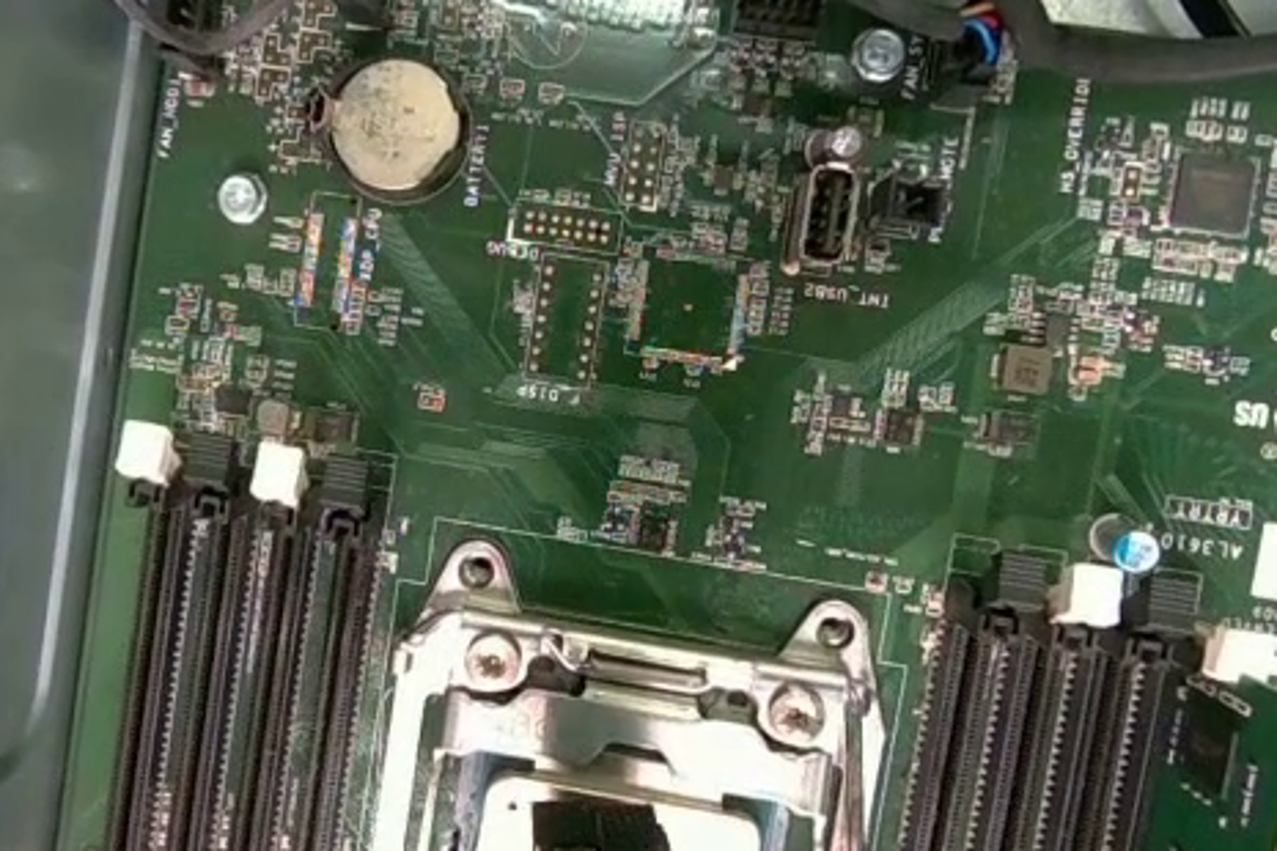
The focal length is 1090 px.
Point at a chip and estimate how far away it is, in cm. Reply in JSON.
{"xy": [1217, 185], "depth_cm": 16.0}
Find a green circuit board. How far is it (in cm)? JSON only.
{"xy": [583, 363], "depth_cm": 16.9}
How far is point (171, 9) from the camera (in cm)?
16.4
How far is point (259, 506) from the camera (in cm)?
16.0
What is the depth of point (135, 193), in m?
0.175
